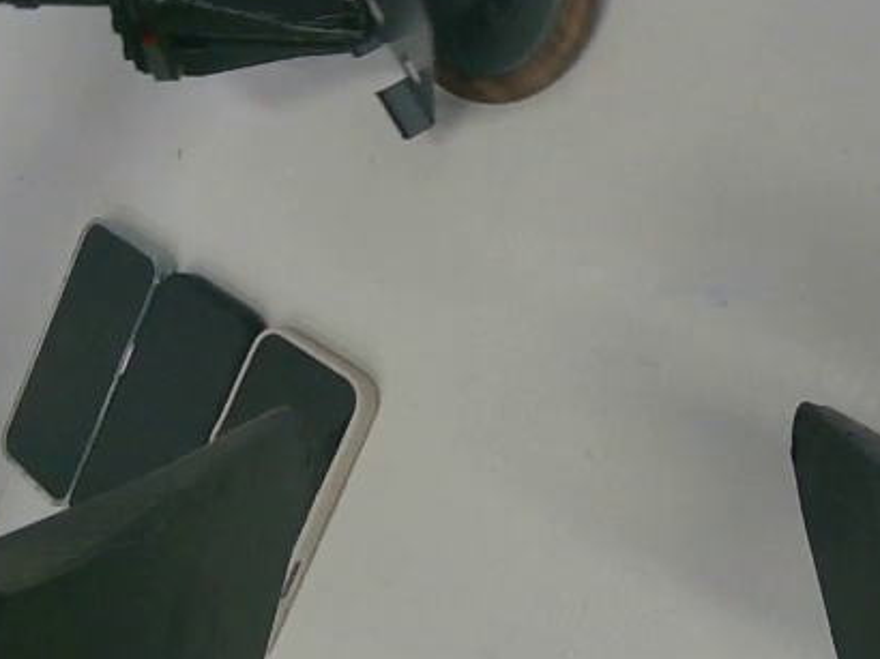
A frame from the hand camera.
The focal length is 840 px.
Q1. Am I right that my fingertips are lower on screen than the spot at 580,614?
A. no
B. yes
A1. A

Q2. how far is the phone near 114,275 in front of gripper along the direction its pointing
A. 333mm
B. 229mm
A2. B

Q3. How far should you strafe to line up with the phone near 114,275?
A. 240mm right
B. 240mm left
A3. B

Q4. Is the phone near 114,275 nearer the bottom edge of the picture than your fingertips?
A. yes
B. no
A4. B

